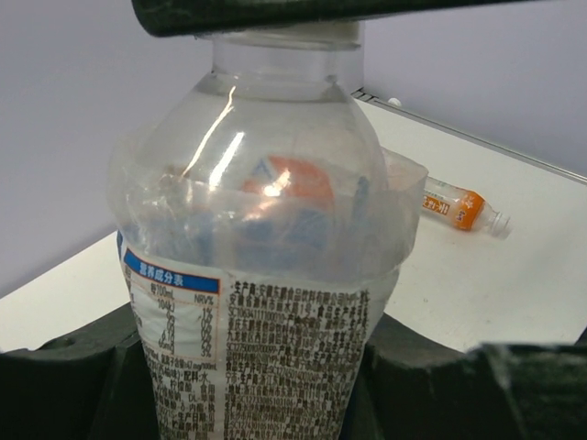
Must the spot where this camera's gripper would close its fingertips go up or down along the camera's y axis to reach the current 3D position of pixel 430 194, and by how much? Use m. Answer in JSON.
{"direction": "up", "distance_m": 0.062}

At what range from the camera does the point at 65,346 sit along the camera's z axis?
2.75 inches

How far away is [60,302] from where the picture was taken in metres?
0.662

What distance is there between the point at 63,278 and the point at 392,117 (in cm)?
79.6

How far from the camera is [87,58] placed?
60.3 centimetres

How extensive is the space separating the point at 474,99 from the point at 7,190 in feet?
3.054

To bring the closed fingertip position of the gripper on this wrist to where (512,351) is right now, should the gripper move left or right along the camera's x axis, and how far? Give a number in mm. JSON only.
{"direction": "right", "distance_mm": 31}

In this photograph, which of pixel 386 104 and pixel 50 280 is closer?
pixel 50 280

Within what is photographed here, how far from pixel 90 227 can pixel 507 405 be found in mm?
820

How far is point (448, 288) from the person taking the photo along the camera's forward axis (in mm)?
617

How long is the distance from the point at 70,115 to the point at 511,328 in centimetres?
74.2

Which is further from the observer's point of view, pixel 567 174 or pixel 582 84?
pixel 567 174

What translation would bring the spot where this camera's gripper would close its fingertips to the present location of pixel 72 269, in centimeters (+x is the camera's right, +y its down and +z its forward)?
(-39.9, 7.3, 56.6)

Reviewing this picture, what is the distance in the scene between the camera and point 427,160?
33.16 inches

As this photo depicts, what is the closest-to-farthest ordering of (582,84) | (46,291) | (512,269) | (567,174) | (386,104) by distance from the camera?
(512,269), (46,291), (582,84), (567,174), (386,104)

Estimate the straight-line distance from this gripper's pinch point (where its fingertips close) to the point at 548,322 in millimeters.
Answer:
569

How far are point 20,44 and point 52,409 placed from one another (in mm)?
658

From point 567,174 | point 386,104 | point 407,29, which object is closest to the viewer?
point 567,174

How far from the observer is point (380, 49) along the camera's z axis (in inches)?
40.09

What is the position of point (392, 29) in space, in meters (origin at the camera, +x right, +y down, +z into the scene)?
(0.235, -0.455, 0.962)

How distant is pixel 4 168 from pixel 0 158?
0.017 meters

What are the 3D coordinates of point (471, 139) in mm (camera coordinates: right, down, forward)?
(391, -176, 890)

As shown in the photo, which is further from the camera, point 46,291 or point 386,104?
point 386,104

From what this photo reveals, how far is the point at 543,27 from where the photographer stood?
0.731m

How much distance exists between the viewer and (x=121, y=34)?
62.2 centimetres

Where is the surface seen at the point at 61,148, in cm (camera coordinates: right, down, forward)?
(-38.6, -11.8, 63.9)

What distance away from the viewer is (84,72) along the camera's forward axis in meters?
0.612
